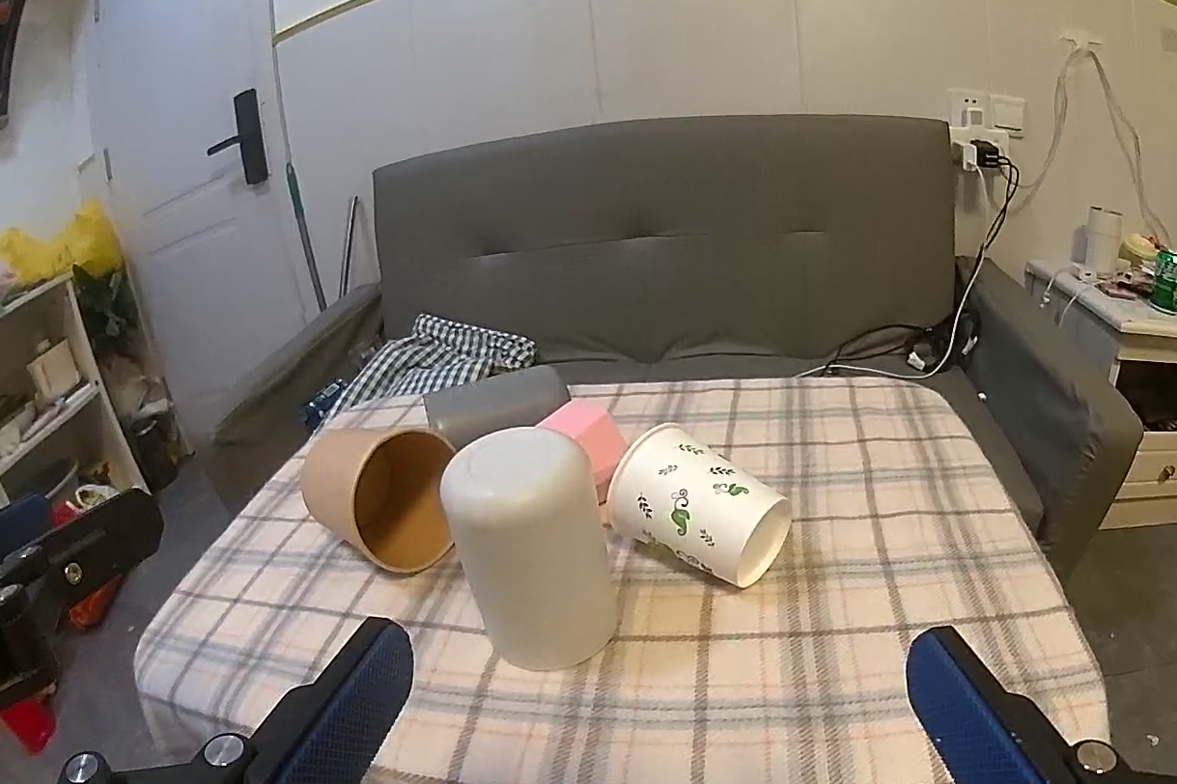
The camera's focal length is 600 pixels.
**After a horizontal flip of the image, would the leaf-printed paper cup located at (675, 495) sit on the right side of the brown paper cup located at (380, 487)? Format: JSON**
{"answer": "no"}

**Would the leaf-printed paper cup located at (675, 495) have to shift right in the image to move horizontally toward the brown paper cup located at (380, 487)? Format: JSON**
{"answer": "no"}

